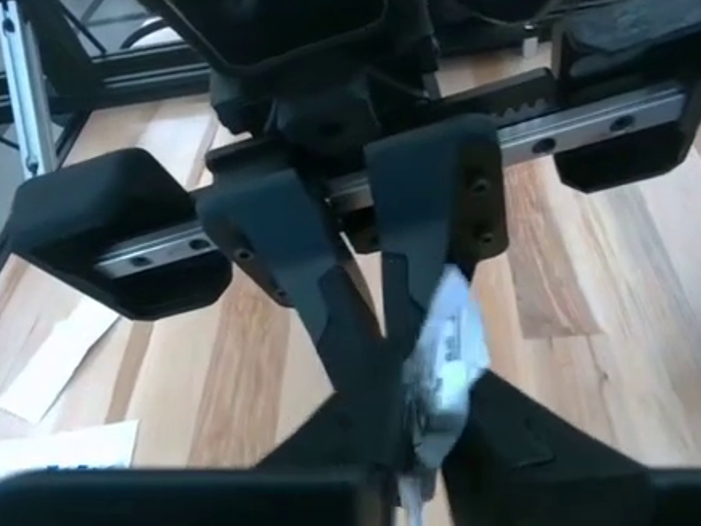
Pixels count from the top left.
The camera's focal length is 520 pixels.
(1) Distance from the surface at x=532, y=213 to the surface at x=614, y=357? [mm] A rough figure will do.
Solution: About 105 millimeters, straight-line.
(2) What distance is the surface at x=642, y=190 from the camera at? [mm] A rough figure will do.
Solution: The camera is 317 millimeters from the surface at x=642, y=190.
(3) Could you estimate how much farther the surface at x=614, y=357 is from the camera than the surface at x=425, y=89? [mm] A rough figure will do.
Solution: Something like 119 millimeters.
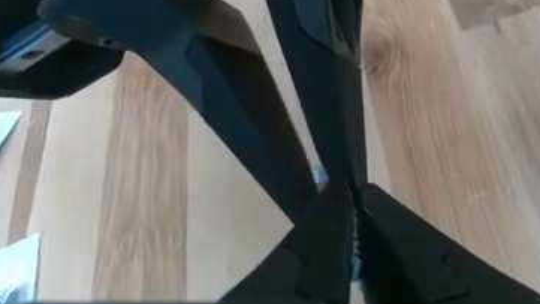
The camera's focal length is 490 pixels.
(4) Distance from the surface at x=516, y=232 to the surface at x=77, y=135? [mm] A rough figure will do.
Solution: About 212 millimeters, straight-line.
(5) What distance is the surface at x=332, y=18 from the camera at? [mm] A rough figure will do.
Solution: The camera is 119 millimeters from the surface at x=332, y=18.
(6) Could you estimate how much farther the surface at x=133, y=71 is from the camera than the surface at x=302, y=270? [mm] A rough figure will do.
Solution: Something like 197 millimeters.
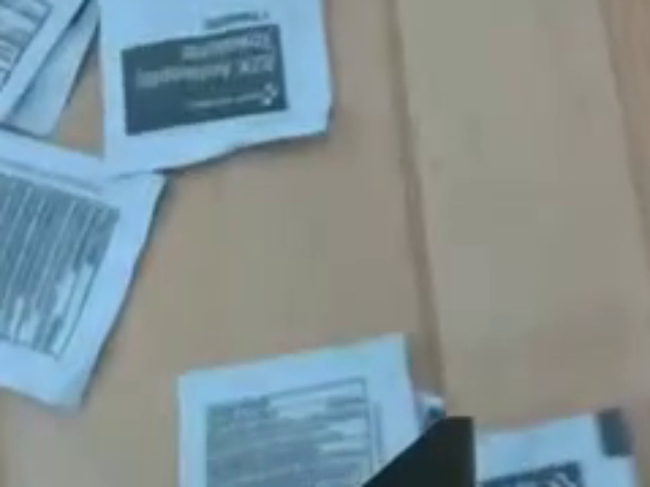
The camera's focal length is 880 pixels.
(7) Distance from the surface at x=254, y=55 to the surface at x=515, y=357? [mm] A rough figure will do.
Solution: About 88 millimeters, straight-line.
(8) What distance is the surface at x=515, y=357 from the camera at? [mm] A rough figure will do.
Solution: The camera is 168 millimeters from the surface at x=515, y=357.
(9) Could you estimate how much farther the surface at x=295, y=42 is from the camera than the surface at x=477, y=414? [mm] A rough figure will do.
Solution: Something like 33 millimeters.
